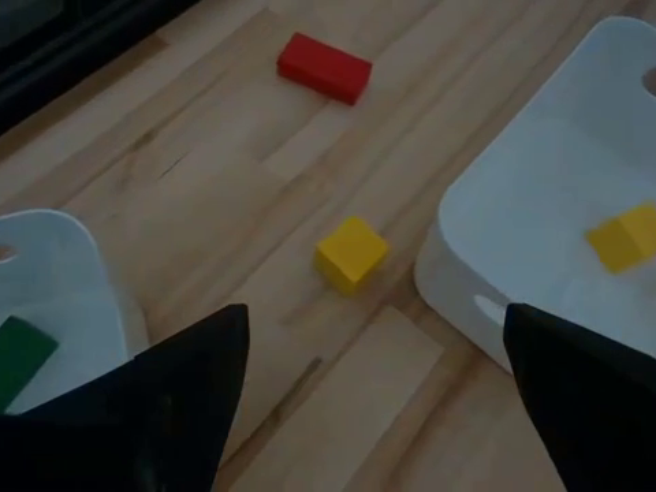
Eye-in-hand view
From the lens, the small yellow cube at (350, 253) is about 239 mm away.
From the viewpoint of this photo, the spot at (264, 343) is 248 mm away.
The distance between the camera and the spot at (88, 97) comes out to 298 mm.
The spot at (425, 310) and the small yellow cube at (350, 253) are 61 mm apart.
